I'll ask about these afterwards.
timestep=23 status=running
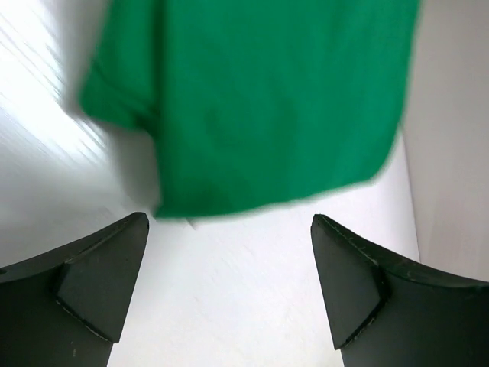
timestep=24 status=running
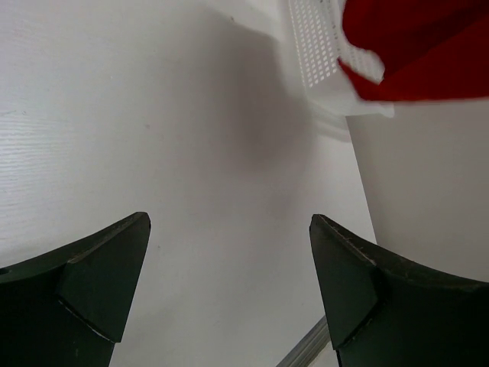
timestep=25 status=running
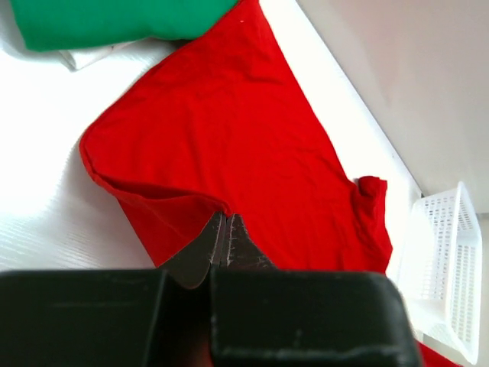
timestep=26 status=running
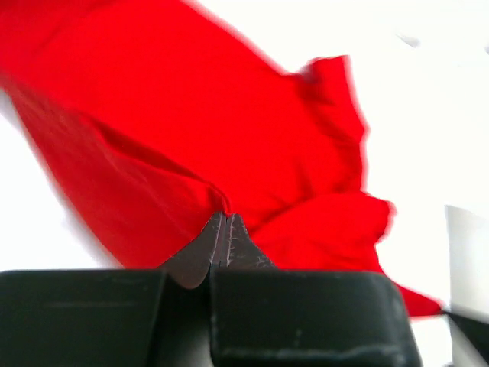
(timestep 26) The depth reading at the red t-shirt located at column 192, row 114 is 0.36 m.
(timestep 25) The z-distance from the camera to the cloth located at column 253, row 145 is 0.37 m.
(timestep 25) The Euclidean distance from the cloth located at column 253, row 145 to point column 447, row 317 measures 0.52 m.
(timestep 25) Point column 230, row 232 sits 0.11 m from the camera.
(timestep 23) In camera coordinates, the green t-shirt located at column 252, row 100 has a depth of 0.19 m.
